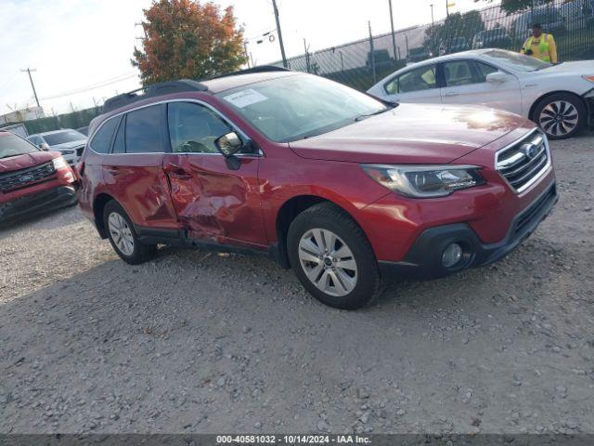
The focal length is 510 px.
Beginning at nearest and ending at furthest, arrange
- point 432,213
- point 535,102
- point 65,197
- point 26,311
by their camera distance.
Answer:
point 432,213
point 26,311
point 535,102
point 65,197

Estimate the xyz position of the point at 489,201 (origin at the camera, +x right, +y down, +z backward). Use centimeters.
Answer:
(116, -13, -306)

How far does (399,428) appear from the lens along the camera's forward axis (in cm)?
253

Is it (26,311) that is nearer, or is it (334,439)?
(334,439)

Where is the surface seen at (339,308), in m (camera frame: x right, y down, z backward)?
(0.31, 0.61, -3.67)

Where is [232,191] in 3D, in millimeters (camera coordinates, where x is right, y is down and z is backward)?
(-504, -243, -3961)

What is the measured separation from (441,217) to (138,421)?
215 cm

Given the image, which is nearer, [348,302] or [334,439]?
[334,439]

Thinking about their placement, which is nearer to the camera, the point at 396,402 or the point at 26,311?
the point at 396,402

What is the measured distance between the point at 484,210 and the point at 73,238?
641cm

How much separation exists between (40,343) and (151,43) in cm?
1918

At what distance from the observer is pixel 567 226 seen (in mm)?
4434

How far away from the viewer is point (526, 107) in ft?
24.6

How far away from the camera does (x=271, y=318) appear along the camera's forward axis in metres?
3.86

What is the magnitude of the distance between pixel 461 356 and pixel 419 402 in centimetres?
47

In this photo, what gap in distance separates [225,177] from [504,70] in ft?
18.4

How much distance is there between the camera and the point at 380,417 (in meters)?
2.62

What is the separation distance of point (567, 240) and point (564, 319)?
126 centimetres

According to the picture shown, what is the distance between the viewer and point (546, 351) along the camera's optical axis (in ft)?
9.40

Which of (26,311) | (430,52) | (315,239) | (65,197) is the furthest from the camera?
(430,52)

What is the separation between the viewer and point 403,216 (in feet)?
10.1

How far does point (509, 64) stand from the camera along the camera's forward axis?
7.81 metres

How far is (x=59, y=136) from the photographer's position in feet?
50.3
